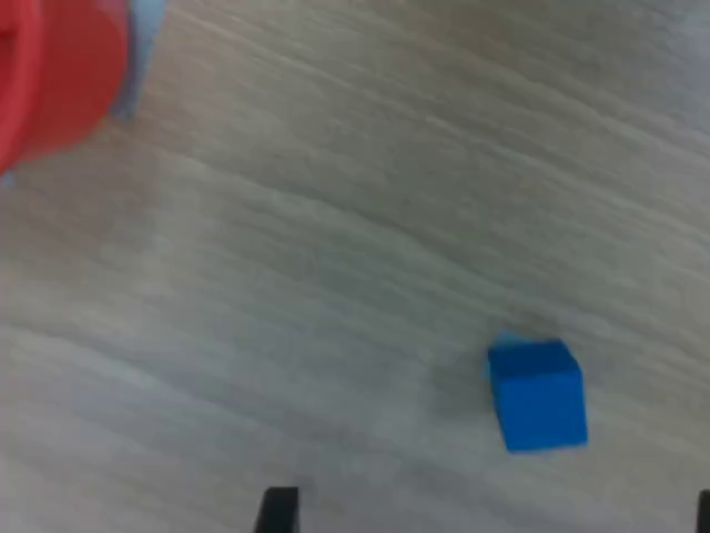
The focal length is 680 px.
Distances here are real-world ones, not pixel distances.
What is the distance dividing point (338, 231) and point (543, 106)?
7.5 centimetres

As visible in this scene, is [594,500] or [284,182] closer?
[284,182]

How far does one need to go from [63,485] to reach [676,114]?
250mm

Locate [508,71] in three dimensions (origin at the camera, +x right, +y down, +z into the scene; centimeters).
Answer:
(4.7, -6.0, 20.8)

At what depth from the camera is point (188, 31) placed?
0.21 m

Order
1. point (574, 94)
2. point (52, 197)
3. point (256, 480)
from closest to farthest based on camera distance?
point (574, 94)
point (52, 197)
point (256, 480)

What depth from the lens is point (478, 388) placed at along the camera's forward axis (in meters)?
0.24

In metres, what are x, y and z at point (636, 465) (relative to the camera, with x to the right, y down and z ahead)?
(0.099, 0.069, 0.241)

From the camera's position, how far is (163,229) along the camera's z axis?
22.9 cm

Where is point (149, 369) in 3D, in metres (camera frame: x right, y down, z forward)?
(-0.073, 0.036, 0.244)

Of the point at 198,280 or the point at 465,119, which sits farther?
the point at 198,280

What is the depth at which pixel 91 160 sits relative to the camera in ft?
0.74

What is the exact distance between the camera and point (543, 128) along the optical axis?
21.2 cm

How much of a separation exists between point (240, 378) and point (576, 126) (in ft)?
0.46

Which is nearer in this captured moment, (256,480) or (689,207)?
(689,207)

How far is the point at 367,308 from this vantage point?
0.761 ft

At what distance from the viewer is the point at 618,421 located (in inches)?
9.32

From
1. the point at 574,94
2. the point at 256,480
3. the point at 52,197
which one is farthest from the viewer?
the point at 256,480

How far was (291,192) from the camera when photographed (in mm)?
223

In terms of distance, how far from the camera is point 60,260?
23.5 centimetres

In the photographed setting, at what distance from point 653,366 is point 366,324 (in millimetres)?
98

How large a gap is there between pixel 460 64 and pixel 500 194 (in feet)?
0.14

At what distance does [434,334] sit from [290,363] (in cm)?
5.2
